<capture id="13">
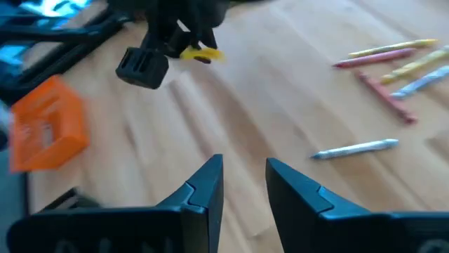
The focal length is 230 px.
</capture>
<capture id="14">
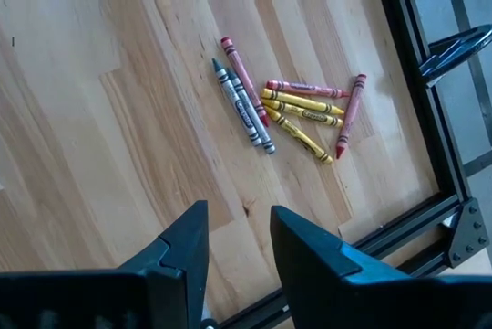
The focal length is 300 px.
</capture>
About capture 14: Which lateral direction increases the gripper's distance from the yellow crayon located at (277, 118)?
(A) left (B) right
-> A
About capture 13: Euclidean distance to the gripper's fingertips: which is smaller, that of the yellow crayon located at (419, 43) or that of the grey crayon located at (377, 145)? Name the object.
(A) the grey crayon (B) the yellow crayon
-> A
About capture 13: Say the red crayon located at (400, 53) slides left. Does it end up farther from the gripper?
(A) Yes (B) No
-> B
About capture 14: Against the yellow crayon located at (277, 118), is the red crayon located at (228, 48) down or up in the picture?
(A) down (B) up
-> B
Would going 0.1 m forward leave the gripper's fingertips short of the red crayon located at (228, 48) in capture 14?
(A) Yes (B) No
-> A
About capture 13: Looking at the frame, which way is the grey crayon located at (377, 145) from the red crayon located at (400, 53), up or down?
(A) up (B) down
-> B
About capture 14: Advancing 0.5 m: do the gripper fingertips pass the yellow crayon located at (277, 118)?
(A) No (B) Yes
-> B
